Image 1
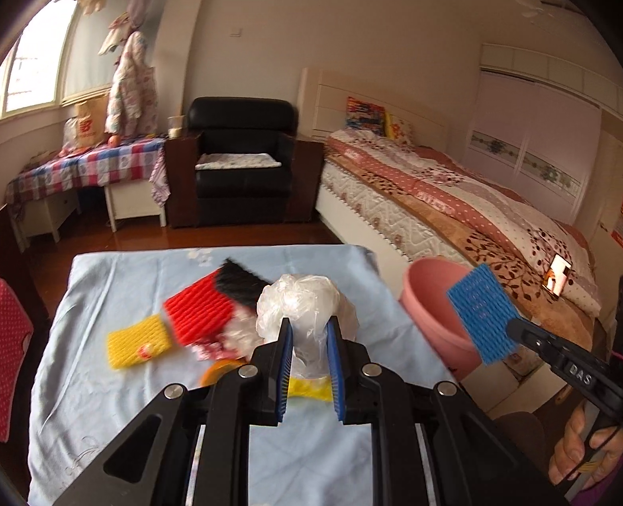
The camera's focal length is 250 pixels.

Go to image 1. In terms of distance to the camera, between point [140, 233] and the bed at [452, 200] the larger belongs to point [140, 233].
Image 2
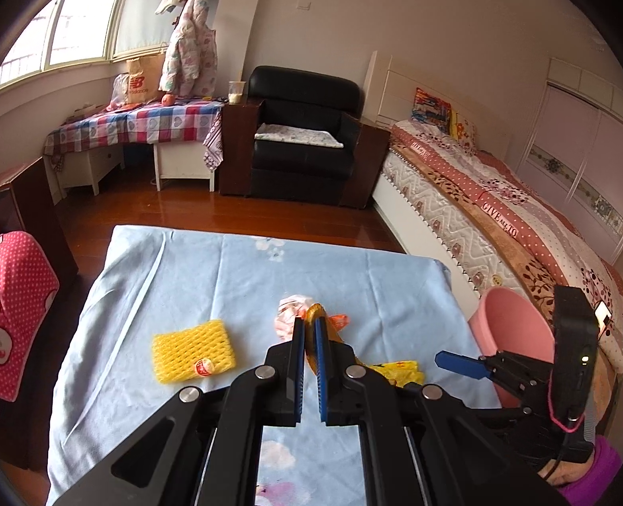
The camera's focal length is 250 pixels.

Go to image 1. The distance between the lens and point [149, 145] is 102 cm.
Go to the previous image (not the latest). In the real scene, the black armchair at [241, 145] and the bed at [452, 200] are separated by 141 cm, point to point.
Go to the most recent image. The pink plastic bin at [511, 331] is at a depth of 36 cm.
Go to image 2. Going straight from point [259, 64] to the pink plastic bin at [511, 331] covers 204 cm.
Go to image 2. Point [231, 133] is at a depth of 111 cm.
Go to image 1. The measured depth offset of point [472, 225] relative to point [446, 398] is 63 cm.
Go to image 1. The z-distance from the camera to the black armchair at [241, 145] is 157 cm.
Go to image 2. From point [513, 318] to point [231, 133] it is 134 cm.
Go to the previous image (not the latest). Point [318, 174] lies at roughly 146 cm from the camera.
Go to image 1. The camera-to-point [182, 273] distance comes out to 33 cm.
